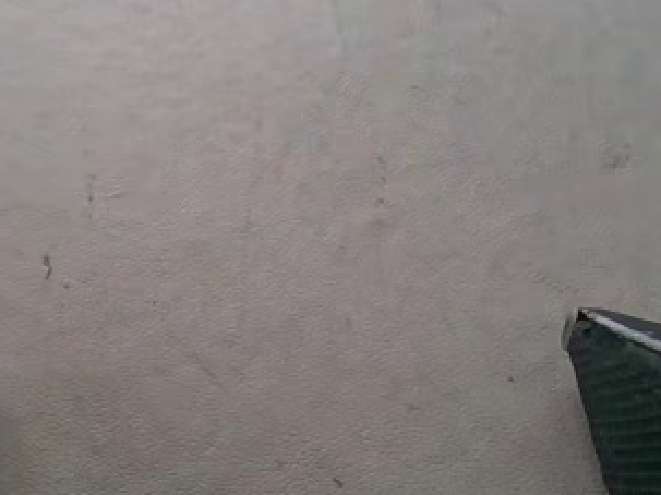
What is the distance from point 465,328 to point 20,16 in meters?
0.088

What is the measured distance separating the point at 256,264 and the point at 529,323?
36 millimetres

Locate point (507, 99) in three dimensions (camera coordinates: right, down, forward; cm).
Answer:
(2.6, -2.2, 13.7)

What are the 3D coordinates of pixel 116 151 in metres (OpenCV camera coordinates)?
(-0.031, -0.014, 0.125)

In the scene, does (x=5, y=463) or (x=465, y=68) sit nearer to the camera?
(x=5, y=463)

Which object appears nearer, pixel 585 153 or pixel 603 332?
pixel 603 332

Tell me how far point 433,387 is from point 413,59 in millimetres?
56

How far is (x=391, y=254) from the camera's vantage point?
0.119m

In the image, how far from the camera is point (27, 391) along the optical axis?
0.103 m

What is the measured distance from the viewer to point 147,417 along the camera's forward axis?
4.02 inches

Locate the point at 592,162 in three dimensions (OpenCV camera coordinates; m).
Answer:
(0.037, -0.012, 0.132)

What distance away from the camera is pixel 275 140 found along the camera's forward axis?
12.9 centimetres

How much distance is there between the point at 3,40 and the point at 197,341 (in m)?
0.065

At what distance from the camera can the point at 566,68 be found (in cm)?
14.2

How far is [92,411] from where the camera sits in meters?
0.102

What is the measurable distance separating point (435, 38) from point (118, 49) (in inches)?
1.98

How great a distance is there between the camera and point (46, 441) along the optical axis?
0.099 metres

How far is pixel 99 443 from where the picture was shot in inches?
3.92

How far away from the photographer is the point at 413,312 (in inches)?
4.49

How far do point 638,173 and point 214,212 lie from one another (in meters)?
0.061
